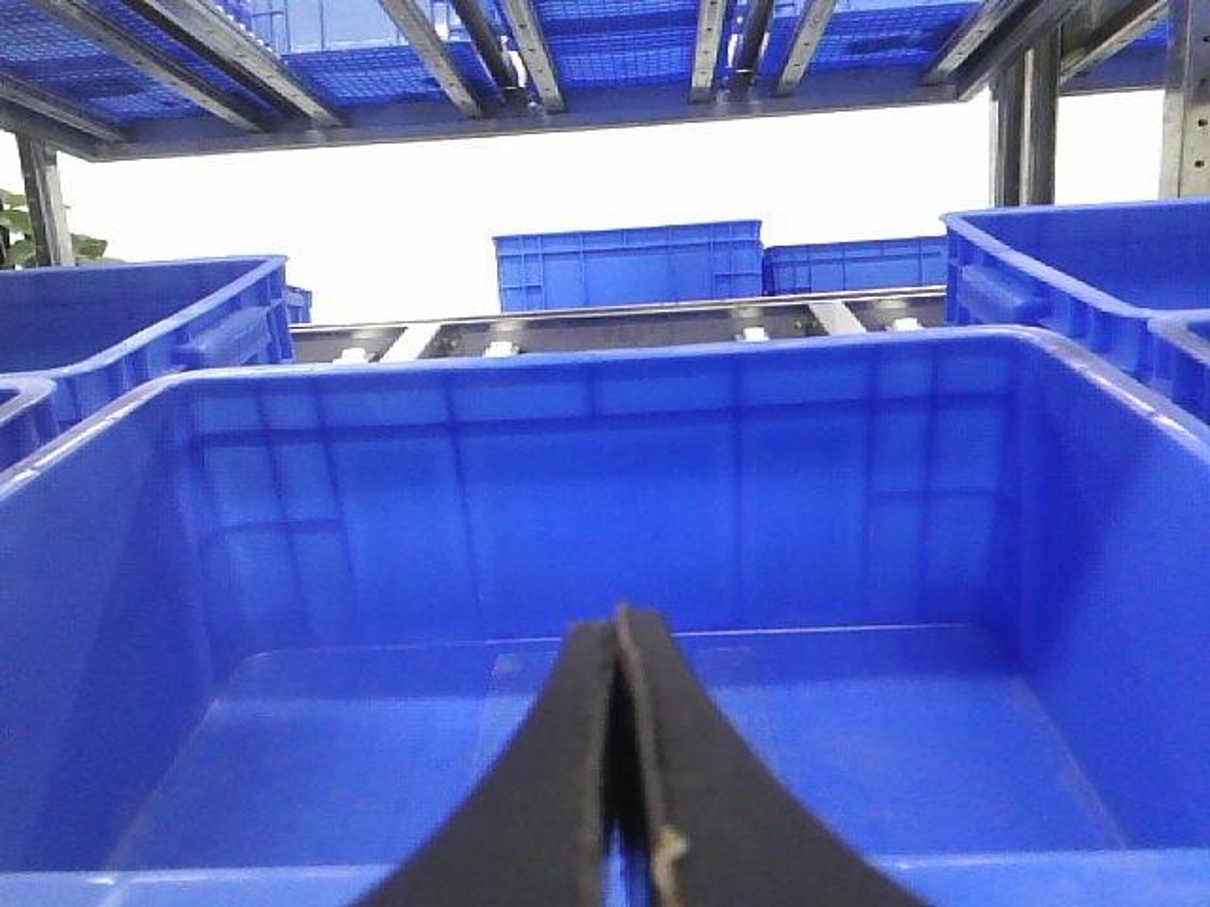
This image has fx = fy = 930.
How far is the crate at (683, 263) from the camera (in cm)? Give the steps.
Actual size: about 42.6 cm
Edges: (497, 274), (760, 258)
Size in the image = sqrt((760 - 497)^2 + (274 - 258)^2) = 263 px
Depth = focal length * actual size / size in the image = 930 * 42.6 / 263 = 150.6 cm
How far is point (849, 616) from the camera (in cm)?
48.9
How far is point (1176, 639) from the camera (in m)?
0.32
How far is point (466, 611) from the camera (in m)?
0.49
